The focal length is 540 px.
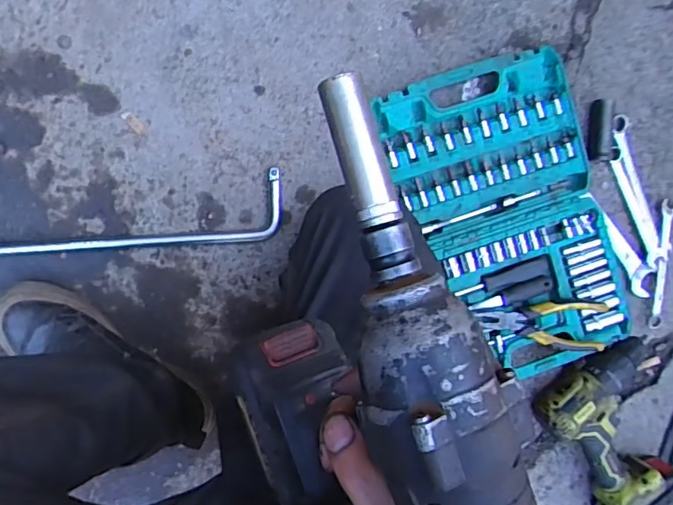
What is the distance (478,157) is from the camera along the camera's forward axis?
66.9 cm

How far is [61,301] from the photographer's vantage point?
63.1 centimetres

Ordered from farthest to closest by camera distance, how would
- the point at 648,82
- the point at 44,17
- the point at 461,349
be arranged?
the point at 648,82 > the point at 44,17 > the point at 461,349

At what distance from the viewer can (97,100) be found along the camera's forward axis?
2.098 ft

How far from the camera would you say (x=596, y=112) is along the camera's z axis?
2.262ft

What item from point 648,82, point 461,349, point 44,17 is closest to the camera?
point 461,349

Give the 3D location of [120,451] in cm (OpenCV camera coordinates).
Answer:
(-20.2, 18.6, 50.4)

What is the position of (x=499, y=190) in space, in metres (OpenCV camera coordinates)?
(0.202, -0.077, 0.668)

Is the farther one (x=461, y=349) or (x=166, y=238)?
(x=166, y=238)

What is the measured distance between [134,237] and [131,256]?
24 mm

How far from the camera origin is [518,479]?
8.44 inches

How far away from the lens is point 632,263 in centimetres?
71.2

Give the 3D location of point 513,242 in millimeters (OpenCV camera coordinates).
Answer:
(222, -12, 675)

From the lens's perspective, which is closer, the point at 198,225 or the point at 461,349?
the point at 461,349

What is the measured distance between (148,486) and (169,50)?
0.54 metres

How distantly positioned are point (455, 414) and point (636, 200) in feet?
2.08

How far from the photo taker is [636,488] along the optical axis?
0.71 m

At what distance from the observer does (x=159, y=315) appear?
2.205ft

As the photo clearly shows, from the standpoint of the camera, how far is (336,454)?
267mm

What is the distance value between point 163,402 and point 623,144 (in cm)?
64.6

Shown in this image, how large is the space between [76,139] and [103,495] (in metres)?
0.44

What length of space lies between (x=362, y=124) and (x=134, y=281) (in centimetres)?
51.9
